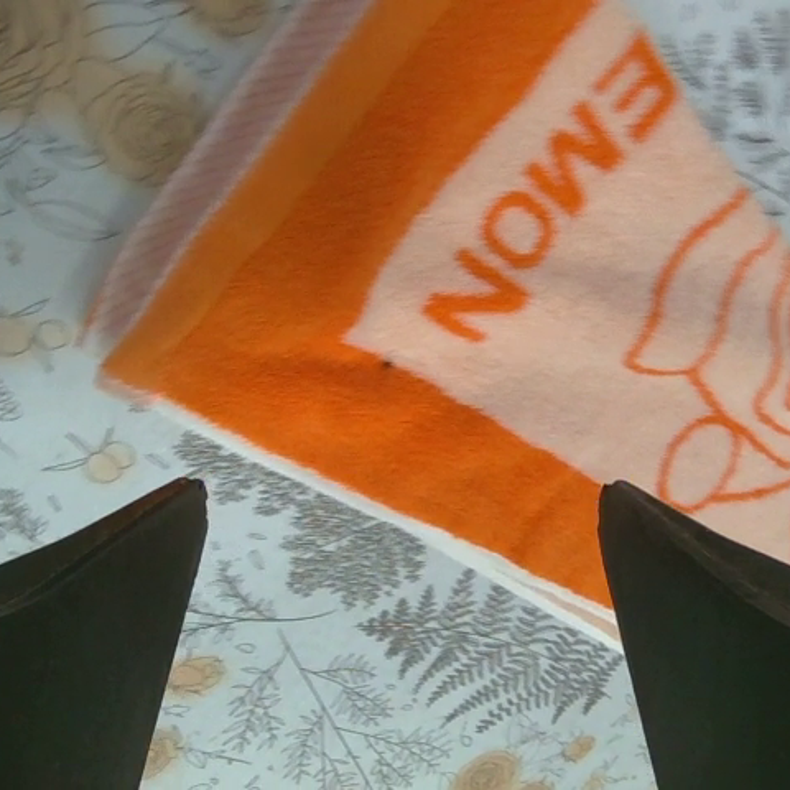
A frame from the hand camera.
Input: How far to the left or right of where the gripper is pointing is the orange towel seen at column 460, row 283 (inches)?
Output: right by 0.7 inches
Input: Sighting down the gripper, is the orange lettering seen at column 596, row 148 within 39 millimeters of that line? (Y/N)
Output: N
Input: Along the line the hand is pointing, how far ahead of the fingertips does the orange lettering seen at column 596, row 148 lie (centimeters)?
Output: 13.2 centimeters
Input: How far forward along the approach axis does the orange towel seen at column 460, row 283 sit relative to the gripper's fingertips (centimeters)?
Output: 9.4 centimeters
